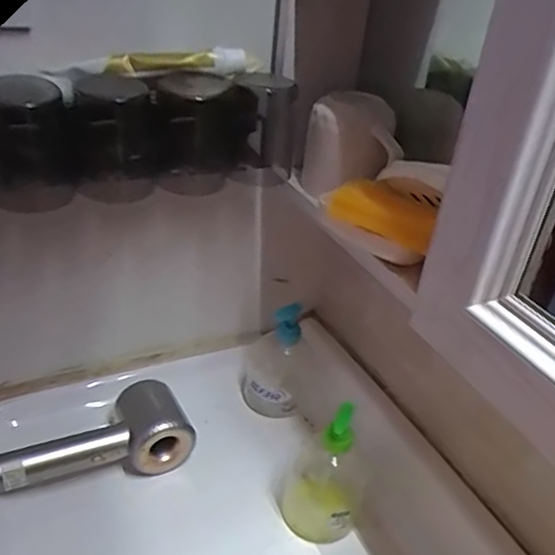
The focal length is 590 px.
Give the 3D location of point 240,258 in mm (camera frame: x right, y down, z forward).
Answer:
(-46, -23, 742)

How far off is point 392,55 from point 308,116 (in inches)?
5.89

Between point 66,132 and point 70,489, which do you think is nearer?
point 66,132

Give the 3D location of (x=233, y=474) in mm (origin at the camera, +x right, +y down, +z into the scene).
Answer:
(-53, 236, 699)

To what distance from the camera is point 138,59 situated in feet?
1.842

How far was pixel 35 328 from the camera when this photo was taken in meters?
0.705

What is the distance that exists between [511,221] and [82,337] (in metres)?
0.552

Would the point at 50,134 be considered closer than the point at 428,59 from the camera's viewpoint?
Yes

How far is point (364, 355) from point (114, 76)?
46.9 cm

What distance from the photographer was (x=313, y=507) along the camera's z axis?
63.8 centimetres

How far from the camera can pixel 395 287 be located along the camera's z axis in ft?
1.868

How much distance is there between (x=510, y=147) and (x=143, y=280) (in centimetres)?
46.3

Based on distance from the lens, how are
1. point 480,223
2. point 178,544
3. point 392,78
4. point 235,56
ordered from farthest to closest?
point 392,78 > point 178,544 > point 235,56 > point 480,223

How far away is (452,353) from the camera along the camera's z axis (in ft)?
1.592

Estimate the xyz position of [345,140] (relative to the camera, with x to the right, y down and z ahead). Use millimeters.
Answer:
(68, -137, 588)

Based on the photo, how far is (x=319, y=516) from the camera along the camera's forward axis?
63.4cm

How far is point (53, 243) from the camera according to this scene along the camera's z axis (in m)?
0.577

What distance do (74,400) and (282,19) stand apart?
51.4 cm

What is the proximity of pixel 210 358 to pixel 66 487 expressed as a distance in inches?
9.92

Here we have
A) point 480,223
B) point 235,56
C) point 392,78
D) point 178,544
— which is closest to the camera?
point 480,223

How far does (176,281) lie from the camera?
2.364ft

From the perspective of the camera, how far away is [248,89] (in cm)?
57.7

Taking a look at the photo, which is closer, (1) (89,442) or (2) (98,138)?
(2) (98,138)
